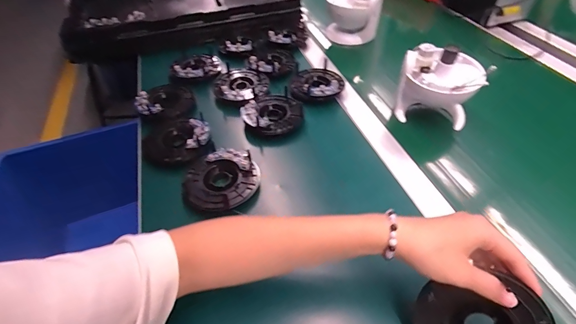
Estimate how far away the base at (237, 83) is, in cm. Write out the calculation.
Edges: (213, 85), (269, 85)
Physical span: about 10.3 cm
Span in pixels = 269 - 213 = 56 px
Focal length: about 310 px
Distance = focal length * physical span / span in pixels = 310 * 10.3 / 56 = 57.0 cm
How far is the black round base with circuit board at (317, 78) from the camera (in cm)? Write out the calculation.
Edges: (292, 96), (337, 73)
Physical span: about 9.4 cm
Span in pixels = sqrt((337 - 292)^2 + (96 - 73)^2) = 51 px
Distance = focal length * physical span / span in pixels = 310 * 9.4 / 51 = 57.1 cm
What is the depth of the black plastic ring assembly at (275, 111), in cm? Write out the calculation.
Edges: (246, 126), (302, 104)
Physical span: about 10.0 cm
Span in pixels = sqrt((302 - 246)^2 + (126 - 104)^2) = 60 px
Distance = focal length * physical span / span in pixels = 310 * 10.0 / 60 = 51.7 cm
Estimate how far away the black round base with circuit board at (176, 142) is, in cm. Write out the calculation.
Edges: (142, 141), (210, 141)
Physical span: about 10.6 cm
Span in pixels = 210 - 142 = 68 px
Distance = focal length * physical span / span in pixels = 310 * 10.6 / 68 = 48.3 cm
